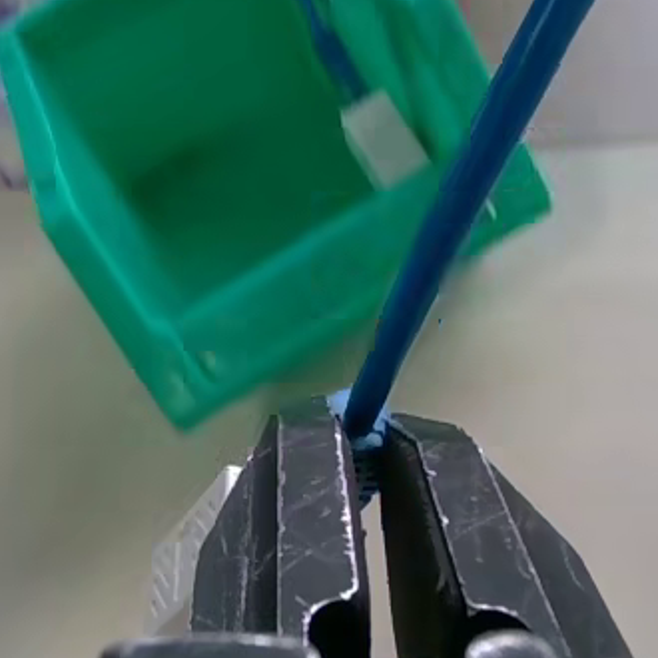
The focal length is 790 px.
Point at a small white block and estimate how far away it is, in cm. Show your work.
Position in the image: (373, 140)
Opposite edges: (355, 157), (405, 123)
Size in pixels = sqrt((405 - 355)^2 + (157 - 123)^2) = 60 px
Actual size ≈ 1.8 cm
Depth = focal length * actual size / size in pixels = 790 * 1.8 / 60 = 23.7 cm
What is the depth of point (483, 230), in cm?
21.8
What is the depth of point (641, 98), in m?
0.256
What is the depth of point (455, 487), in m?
0.075
